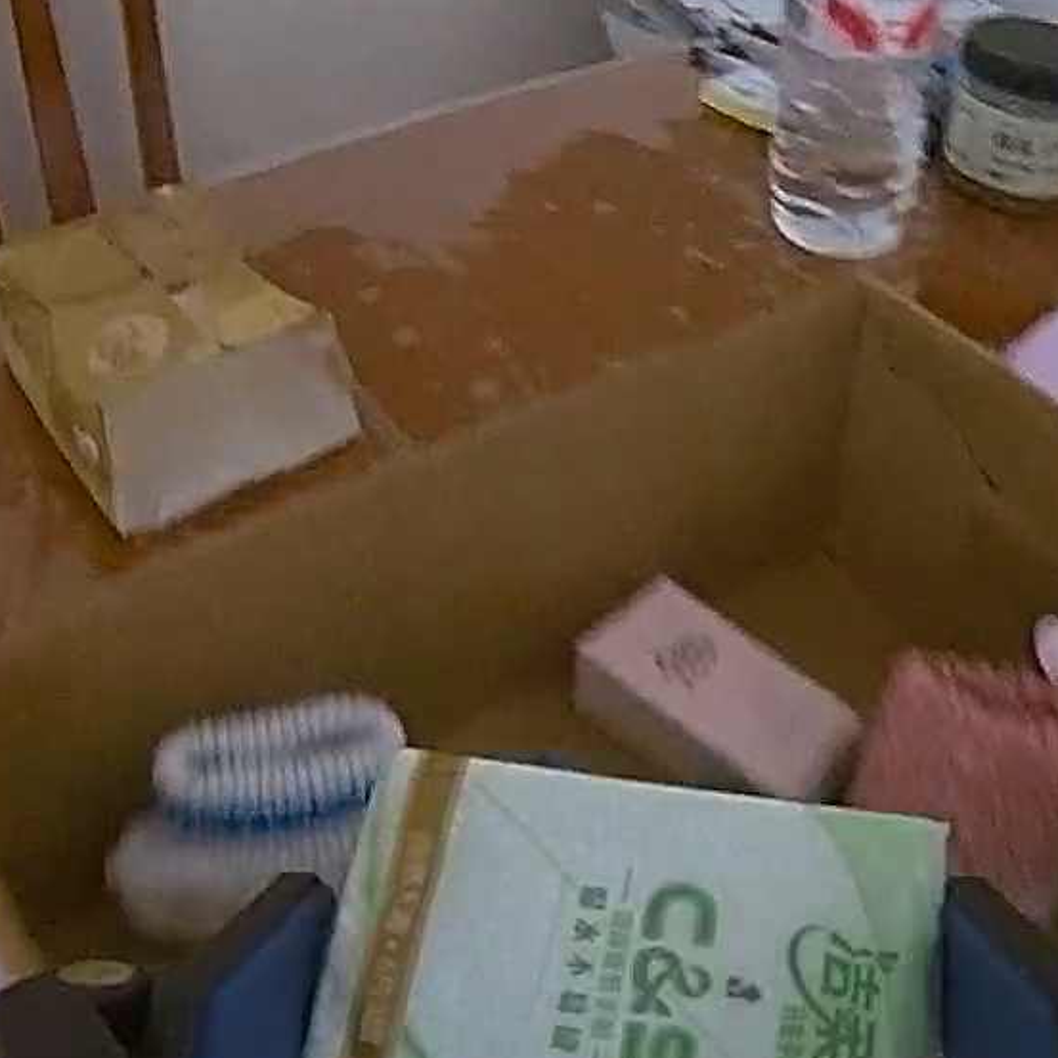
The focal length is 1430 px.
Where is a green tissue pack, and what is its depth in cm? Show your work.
Location: (632, 1003)
Opposite edges: (325, 960), (938, 1051)
Size in the image = √((938 - 325)² + (1051 - 960)²) = 620 px
Physical size ≈ 5.7 cm
Distance from the camera = focal length · physical size / size in the image = 1430 · 5.7 / 620 = 13.1 cm
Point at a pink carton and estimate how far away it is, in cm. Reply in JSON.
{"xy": [708, 697], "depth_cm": 38.6}
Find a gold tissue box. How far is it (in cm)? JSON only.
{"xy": [165, 381], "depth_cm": 43.9}
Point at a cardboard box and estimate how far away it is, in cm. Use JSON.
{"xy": [460, 484], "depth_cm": 34.5}
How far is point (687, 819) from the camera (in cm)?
13.1
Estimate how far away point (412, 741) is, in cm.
39.2
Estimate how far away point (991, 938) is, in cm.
11.8
